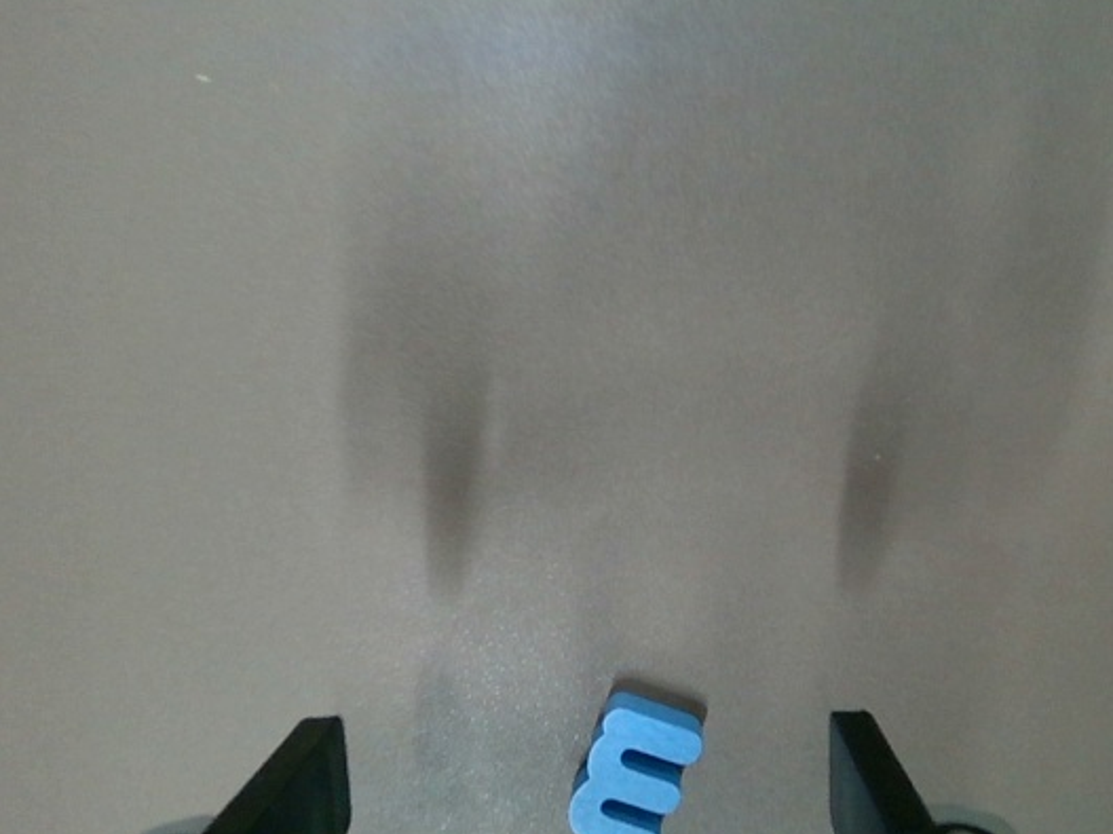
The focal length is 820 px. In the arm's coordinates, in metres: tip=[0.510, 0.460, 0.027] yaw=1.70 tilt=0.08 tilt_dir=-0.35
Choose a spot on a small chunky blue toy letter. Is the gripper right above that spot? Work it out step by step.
Small chunky blue toy letter: pixel (628, 784)
Going straight down, the gripper lands at: (603, 653)
Gap right in the image: about 0.006 m
Gap up in the image: about -0.028 m
Image right, in the arm's axes = (cos(yaw), sin(yaw)) = (cos(1.70), sin(1.70)) = (-0.129, 0.992)
Image up, in the arm's axes = (-sin(yaw), cos(yaw)) = (-0.992, -0.129)
Move = gap right * image right + gap up * image up = 0.006 * (-0.129, 0.992) + (-0.028) * (-0.992, -0.129) = (0.027, 0.010) m
Target = tip + move = (0.510, 0.460) + (0.027, 0.010) = (0.537, 0.470) m
Distance to move = sqrt(0.027^2 + 0.010^2) = 0.029 m
Lined up (within 0.02 m)? 0.029 >= 0.02, so no
